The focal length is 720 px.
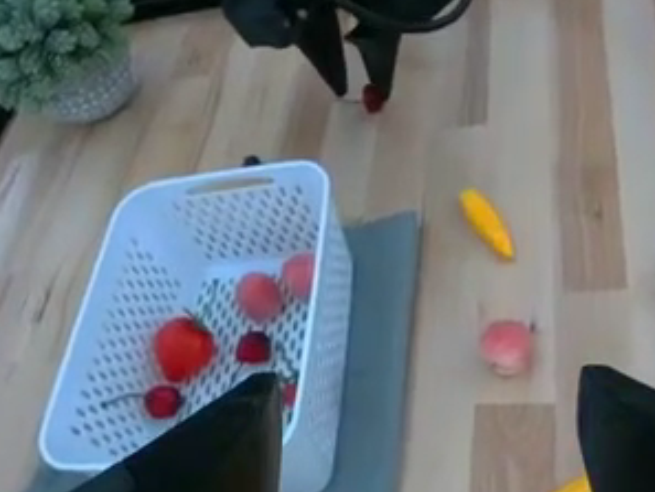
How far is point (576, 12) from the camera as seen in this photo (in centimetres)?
58.1

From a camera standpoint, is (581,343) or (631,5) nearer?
(581,343)

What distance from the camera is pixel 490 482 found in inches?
14.96

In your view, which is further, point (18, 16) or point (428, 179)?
point (18, 16)

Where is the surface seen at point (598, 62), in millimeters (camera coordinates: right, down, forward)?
(207, -139, 540)

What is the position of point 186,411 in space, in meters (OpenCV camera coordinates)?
(-0.091, 0.108, 0.463)

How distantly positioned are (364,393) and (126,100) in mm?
414

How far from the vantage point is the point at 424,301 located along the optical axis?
463 mm

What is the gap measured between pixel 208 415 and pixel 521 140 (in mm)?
469

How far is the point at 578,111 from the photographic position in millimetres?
517

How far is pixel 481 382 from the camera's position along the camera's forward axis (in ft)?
1.365

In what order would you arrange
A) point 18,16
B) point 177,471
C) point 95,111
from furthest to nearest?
point 95,111, point 18,16, point 177,471

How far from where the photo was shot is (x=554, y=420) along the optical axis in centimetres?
38.9

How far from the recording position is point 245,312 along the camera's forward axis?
1.571ft

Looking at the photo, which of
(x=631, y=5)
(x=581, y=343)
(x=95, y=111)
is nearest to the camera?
(x=581, y=343)

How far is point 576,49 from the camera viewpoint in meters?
0.555

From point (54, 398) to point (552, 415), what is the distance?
0.906ft

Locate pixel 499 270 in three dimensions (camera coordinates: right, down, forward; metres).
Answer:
(0.112, 0.016, 0.458)

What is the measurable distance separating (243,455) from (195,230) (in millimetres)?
432

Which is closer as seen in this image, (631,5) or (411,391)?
(411,391)

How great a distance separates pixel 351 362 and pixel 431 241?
105 mm

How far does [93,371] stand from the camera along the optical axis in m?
0.426

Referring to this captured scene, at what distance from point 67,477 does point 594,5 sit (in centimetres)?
53.3
